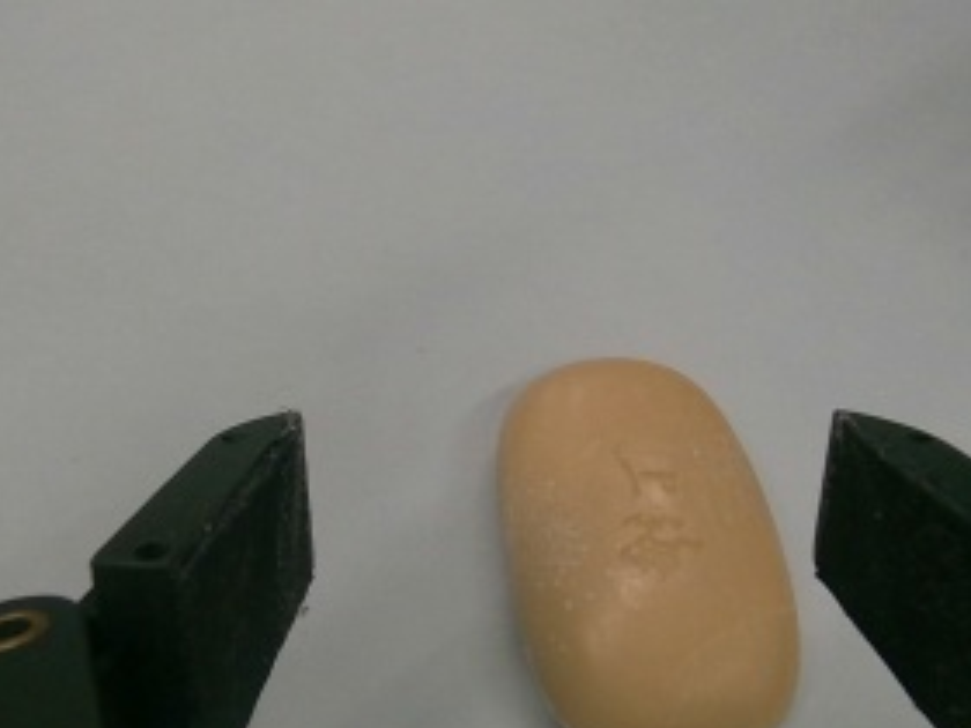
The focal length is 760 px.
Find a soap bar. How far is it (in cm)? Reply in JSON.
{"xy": [650, 587], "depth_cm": 14.5}
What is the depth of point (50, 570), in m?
0.168
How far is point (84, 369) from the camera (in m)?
0.199
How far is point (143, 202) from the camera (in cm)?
23.5
